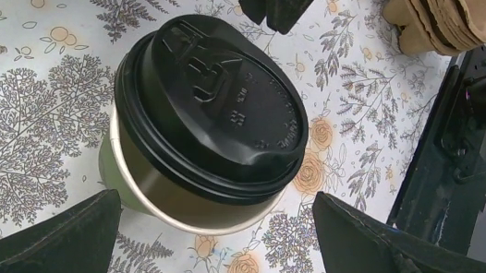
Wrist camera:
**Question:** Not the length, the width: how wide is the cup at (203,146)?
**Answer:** 8.0 centimetres

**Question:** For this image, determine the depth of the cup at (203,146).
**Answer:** 12.8 centimetres

